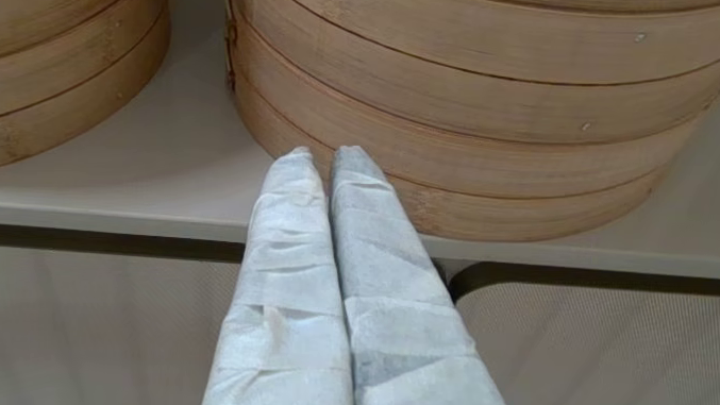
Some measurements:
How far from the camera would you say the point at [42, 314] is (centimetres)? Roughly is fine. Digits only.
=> 37
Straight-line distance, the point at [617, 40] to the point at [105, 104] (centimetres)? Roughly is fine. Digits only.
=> 25
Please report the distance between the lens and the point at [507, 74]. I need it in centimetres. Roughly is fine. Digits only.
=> 25
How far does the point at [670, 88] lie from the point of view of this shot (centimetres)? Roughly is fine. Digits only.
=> 28
